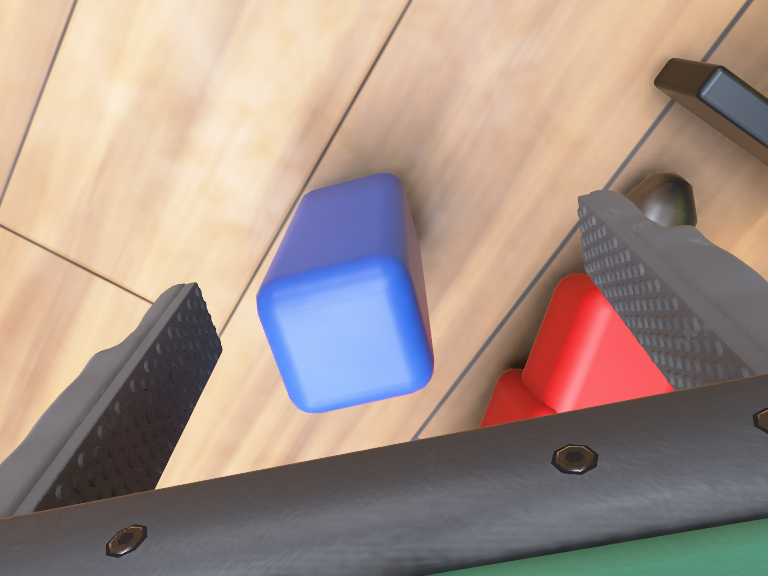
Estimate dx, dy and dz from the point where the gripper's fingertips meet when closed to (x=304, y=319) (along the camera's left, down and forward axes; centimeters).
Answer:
(2.8, 1.3, 2.0)

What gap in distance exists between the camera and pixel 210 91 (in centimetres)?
30.3

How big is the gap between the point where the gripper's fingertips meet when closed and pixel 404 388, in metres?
0.049

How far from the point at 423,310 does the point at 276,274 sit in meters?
0.054

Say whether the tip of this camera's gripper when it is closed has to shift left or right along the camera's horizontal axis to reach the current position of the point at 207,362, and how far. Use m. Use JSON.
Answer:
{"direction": "left", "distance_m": 0.052}

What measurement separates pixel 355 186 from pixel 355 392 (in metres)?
0.114

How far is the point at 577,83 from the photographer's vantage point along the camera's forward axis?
0.300 metres

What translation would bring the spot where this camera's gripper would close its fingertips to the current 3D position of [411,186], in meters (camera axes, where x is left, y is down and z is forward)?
(-0.012, -0.048, 0.135)

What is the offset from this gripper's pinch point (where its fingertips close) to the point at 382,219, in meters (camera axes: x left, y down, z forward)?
(0.002, -0.023, 0.054)

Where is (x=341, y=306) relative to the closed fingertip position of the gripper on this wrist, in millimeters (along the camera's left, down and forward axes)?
(16, 9, 18)

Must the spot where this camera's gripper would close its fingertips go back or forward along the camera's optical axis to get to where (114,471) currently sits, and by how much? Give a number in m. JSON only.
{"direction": "back", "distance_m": 0.061}

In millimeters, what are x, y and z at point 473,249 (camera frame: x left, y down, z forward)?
(-47, -20, 334)

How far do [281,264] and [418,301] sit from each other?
49 millimetres

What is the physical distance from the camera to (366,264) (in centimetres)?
20.3

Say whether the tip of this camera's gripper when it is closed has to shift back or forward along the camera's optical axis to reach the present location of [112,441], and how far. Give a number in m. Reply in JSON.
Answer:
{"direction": "back", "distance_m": 0.059}

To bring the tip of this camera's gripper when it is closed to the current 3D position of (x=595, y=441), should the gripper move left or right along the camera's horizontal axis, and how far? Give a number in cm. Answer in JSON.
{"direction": "right", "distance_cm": 2.1}

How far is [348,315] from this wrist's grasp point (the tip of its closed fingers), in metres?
0.027

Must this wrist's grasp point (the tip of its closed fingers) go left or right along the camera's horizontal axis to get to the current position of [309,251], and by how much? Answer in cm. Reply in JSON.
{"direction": "left", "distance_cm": 2.8}

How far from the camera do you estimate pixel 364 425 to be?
379 millimetres

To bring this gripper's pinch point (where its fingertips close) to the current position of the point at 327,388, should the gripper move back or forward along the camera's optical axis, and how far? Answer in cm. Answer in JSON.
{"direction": "forward", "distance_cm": 3.1}
